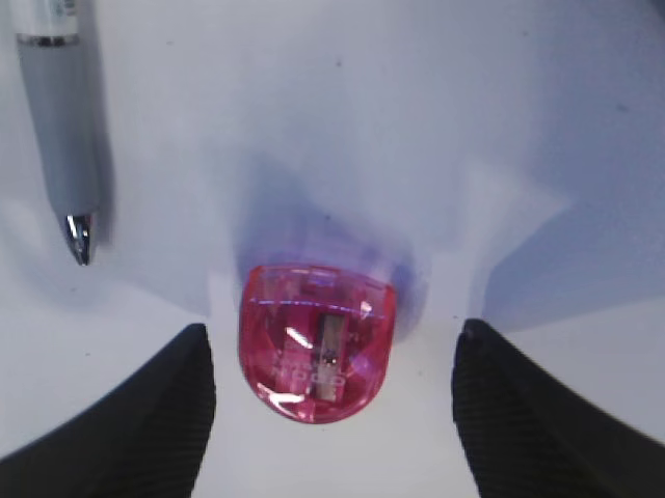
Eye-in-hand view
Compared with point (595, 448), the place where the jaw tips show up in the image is higher.
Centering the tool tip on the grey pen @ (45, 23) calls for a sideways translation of 0.056 meters to the left.
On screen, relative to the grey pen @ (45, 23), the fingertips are lower.
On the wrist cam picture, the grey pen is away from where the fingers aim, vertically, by 0.068 meters up.
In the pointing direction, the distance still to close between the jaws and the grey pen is 0.012 meters.
